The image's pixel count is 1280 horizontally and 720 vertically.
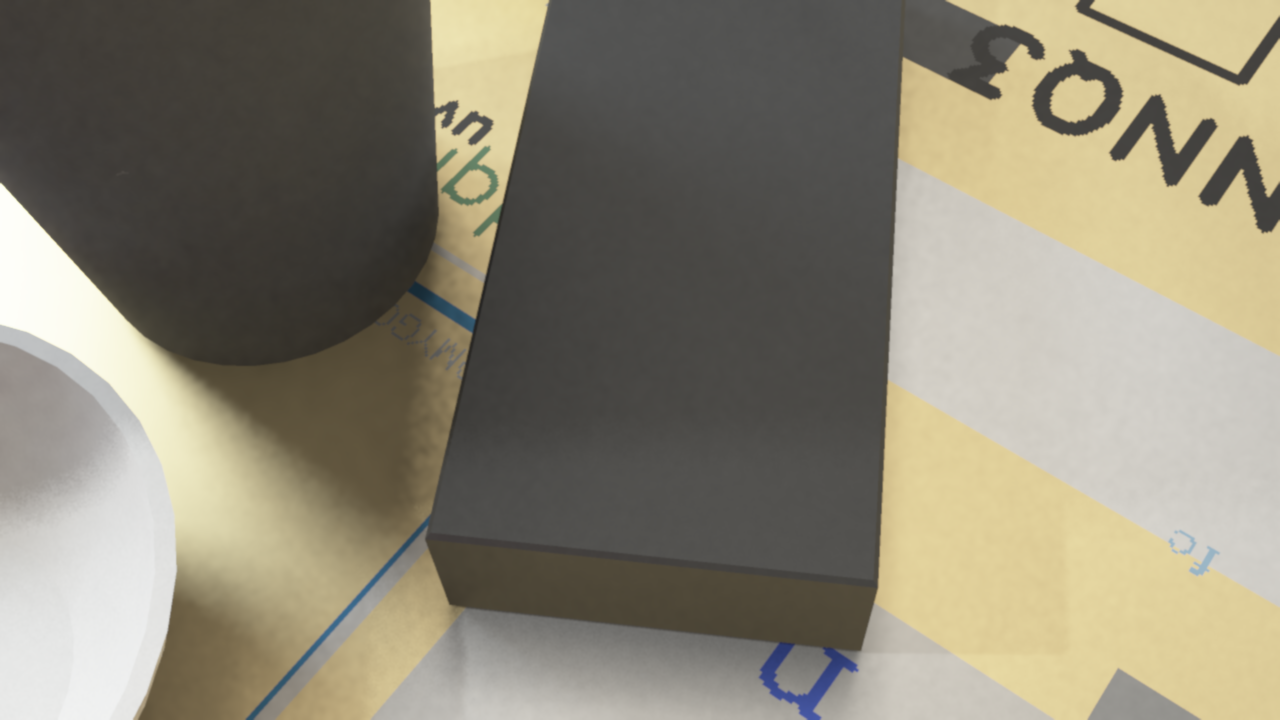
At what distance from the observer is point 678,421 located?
217 mm

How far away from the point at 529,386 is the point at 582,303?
0.056 ft

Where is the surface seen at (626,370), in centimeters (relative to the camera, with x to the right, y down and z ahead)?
(-0.2, 0.2, 22.2)

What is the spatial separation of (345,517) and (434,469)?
1.7cm

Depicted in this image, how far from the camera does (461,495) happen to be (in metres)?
0.211

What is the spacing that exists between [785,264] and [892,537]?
0.157 ft

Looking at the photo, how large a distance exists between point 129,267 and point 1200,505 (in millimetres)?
177

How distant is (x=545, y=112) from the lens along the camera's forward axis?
251mm

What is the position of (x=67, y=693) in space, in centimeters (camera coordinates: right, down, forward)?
(-8.8, 5.1, 22.0)

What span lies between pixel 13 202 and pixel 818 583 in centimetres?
17.6

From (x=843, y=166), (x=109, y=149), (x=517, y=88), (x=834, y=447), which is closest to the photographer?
(x=109, y=149)

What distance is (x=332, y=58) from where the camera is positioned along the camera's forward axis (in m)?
0.197

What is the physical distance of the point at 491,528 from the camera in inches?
8.21

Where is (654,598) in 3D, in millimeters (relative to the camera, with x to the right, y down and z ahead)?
(2, 36, 216)

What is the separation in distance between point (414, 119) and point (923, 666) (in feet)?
0.387

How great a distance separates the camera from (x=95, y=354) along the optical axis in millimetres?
258

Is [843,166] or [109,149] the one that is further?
[843,166]

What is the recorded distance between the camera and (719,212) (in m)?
0.238

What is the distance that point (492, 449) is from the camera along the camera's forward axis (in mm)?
215

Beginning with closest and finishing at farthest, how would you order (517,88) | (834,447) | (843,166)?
(834,447) < (843,166) < (517,88)

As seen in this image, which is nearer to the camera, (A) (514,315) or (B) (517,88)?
(A) (514,315)

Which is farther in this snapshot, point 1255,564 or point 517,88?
point 517,88

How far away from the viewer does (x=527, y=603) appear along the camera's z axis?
8.84 inches
